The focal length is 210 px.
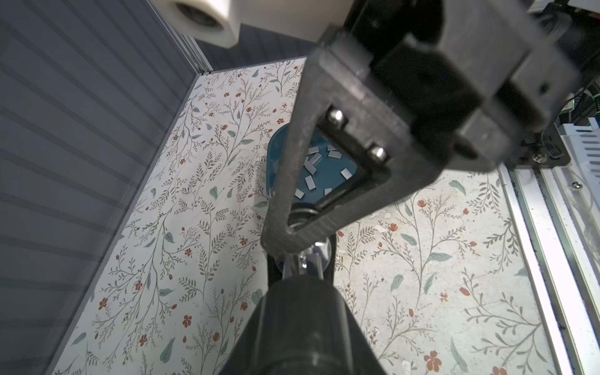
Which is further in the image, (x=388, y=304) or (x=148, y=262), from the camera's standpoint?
(x=148, y=262)

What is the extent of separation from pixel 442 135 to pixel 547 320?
1.073 feet

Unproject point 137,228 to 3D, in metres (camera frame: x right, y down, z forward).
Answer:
(-0.352, 0.083, 0.455)

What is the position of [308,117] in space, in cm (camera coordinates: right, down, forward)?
(0.3, -2.4, 7.8)

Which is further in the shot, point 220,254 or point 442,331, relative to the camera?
point 220,254

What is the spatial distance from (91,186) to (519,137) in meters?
0.640

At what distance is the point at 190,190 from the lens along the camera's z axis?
464 millimetres

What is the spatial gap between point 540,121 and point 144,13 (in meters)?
0.794

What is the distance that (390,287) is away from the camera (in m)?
0.290

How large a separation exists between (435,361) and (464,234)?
0.510 ft

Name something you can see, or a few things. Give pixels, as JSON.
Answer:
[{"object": "staples", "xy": [311, 182]}]

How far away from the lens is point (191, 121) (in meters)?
0.577

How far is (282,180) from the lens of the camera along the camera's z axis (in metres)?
0.090

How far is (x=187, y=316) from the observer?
0.344 meters

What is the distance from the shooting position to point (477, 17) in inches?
2.02

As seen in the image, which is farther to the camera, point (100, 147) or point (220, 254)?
point (100, 147)

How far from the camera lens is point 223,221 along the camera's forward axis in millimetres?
408

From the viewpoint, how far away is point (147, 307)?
1.209ft
